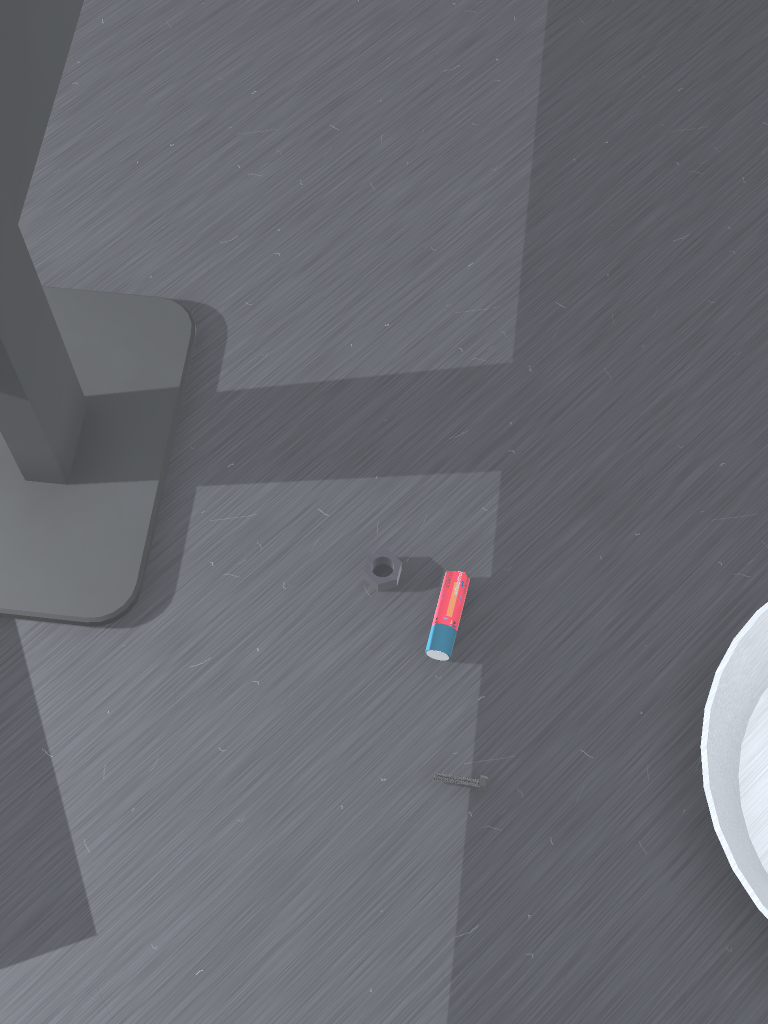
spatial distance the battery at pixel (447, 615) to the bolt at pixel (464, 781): 0.091 m
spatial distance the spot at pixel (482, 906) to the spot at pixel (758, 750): 0.169 m
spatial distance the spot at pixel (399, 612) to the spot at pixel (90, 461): 0.203 m
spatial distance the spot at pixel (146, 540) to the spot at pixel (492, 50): 0.433 m
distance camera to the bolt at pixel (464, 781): 0.762 m
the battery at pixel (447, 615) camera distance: 0.795 m
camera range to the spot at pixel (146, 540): 0.824 m
